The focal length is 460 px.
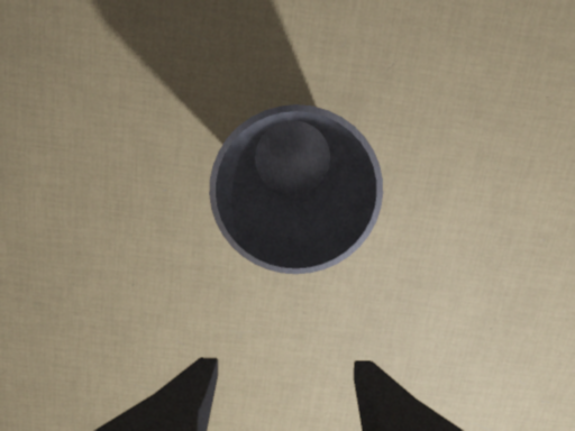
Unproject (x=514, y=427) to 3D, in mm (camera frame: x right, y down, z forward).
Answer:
(192, 179, 385)

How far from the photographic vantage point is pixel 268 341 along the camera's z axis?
36.0 centimetres

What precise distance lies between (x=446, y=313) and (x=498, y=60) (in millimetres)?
188

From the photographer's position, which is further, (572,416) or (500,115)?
(572,416)

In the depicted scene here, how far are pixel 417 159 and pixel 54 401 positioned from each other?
1.137ft

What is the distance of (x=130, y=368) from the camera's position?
367 millimetres

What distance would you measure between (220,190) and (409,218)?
0.533 ft

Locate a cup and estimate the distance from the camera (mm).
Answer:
(295, 189), 321 mm

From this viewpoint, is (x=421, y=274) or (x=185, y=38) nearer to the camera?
(x=185, y=38)

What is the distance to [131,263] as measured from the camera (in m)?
0.341

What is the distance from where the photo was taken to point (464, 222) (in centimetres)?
33.3

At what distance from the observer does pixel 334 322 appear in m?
0.356

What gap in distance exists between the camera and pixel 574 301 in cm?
35.2

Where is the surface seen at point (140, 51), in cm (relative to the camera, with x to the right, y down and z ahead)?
(-9.6, -10.8, 29.8)

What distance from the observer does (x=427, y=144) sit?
12.48 inches

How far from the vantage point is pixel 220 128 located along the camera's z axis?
31.3cm

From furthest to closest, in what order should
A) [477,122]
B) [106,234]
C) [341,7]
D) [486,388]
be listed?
[486,388]
[106,234]
[477,122]
[341,7]

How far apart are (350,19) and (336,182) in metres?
0.106
